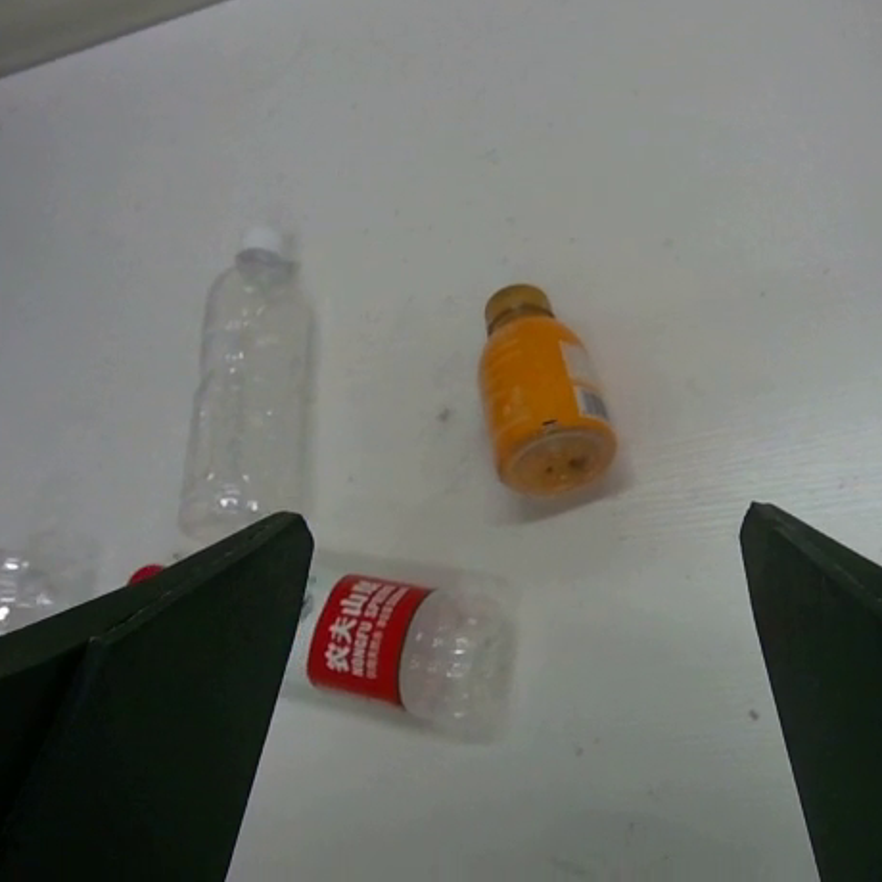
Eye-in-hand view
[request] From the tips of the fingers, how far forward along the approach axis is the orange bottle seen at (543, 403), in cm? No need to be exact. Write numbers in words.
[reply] Sixteen centimetres.
